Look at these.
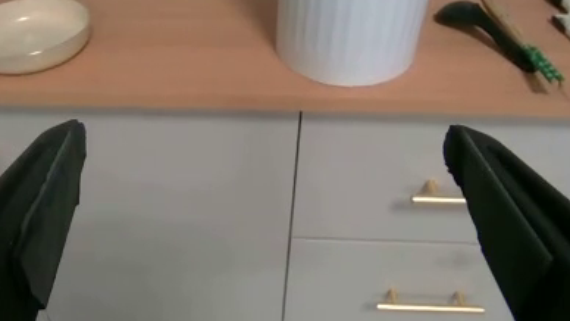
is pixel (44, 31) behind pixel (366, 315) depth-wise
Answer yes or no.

no

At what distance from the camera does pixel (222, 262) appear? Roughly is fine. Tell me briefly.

Maybe 63 cm.

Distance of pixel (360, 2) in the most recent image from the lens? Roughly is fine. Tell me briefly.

Looks like 38 cm.

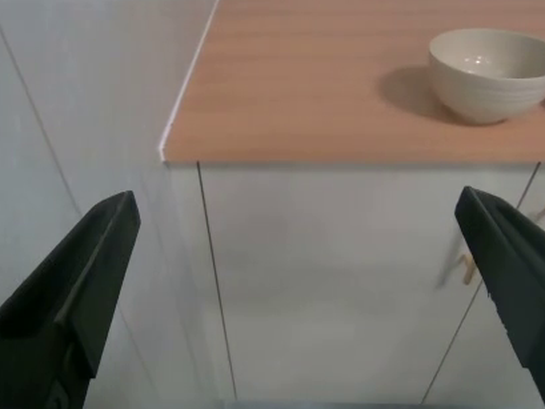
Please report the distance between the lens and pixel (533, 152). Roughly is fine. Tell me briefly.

Close to 44 cm.

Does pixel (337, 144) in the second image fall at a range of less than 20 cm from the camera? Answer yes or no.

no

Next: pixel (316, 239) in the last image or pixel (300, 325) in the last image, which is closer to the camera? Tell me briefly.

I'd say pixel (316, 239) in the last image.

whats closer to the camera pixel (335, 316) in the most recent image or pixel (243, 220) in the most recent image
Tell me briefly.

It's pixel (243, 220) in the most recent image.

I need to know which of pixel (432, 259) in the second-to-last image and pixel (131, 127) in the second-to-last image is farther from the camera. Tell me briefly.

Probably pixel (432, 259) in the second-to-last image.

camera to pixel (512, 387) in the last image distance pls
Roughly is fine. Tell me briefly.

79 cm or so.

